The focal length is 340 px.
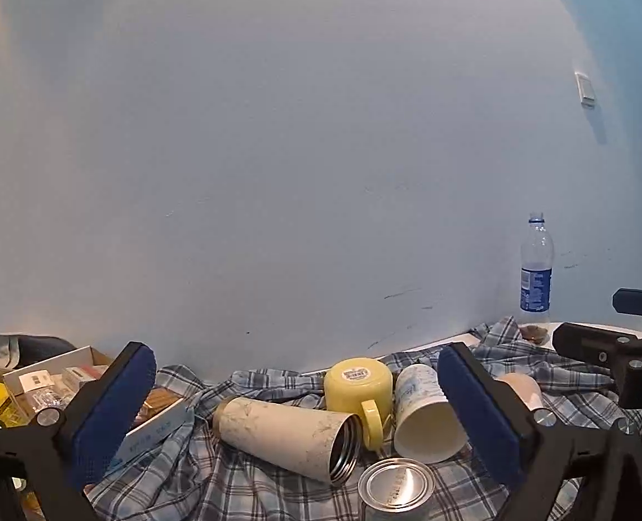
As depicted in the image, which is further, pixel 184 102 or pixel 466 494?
pixel 184 102

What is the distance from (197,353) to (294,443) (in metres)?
0.28

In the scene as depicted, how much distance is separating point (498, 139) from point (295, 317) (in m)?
0.54

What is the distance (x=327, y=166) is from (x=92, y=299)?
0.45m

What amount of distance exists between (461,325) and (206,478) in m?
0.55

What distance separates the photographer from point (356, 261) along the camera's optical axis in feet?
1.88

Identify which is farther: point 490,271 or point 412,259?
point 490,271

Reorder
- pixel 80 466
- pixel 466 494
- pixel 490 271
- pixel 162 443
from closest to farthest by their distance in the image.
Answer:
pixel 80 466 → pixel 466 494 → pixel 162 443 → pixel 490 271

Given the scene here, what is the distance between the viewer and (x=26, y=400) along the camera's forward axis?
0.950 ft

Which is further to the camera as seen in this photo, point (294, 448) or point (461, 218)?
point (461, 218)

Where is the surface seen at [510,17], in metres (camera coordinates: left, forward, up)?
(-0.482, 0.578, 0.584)

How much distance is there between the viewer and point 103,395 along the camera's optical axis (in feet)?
0.24

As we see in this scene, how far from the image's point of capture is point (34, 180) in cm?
41.5

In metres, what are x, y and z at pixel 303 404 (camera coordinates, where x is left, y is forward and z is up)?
(0.024, 0.469, -0.212)

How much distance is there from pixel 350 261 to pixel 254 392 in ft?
0.86

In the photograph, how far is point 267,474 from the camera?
33.2 centimetres

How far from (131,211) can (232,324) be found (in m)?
0.24

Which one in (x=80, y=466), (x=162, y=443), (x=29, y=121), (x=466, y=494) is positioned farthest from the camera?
(x=29, y=121)

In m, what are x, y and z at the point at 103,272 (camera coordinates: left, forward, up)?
(0.351, 0.472, -0.023)

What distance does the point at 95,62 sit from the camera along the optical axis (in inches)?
16.07

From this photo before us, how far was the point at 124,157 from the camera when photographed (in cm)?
45.4

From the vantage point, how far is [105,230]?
46.4cm

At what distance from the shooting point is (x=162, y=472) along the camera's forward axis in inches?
11.29
